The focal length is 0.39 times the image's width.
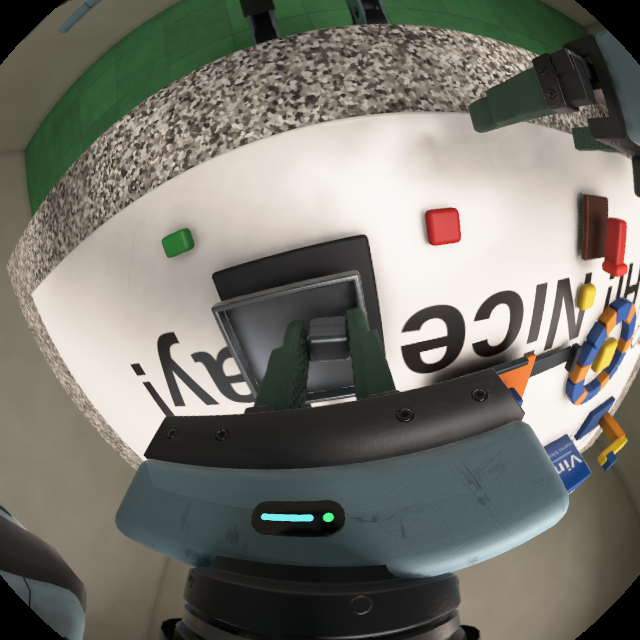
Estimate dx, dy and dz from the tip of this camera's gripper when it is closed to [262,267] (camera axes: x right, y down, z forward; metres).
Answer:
(-0.049, -0.046, 0.031)

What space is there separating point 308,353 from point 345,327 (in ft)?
0.081

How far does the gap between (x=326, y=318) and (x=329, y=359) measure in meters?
0.025

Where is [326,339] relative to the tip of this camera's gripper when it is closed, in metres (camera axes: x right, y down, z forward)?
(-0.002, 0.005, -0.025)

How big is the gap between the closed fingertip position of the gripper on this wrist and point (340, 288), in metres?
0.028

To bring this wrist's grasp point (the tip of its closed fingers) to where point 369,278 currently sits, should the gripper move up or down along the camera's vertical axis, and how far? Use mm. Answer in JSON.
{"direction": "up", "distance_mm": 37}

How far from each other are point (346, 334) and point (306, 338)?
21 mm

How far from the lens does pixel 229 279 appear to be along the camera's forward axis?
189 millimetres

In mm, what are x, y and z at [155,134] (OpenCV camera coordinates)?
(-153, -173, 146)

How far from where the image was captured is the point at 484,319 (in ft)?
0.706

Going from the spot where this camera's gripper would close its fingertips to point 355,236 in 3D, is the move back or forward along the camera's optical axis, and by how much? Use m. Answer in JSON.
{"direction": "forward", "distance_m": 0.020}

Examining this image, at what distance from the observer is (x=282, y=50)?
11.5 centimetres

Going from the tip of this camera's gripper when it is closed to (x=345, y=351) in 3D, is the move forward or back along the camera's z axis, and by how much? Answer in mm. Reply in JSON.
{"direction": "back", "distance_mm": 22}

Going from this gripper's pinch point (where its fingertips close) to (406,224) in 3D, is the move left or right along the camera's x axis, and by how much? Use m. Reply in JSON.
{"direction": "right", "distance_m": 0.064}

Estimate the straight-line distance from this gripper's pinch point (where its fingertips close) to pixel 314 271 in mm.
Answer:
53

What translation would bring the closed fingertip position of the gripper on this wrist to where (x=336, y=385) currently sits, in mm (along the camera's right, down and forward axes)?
(9, 48, 44)

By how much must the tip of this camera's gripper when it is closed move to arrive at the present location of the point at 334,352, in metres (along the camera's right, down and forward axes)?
(0.003, 0.012, -0.021)

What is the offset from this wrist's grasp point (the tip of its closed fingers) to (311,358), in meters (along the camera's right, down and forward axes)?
(-0.010, 0.016, -0.019)

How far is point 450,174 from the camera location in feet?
0.513

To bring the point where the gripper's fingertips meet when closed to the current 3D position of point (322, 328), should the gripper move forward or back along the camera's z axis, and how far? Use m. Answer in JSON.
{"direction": "back", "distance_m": 0.018}
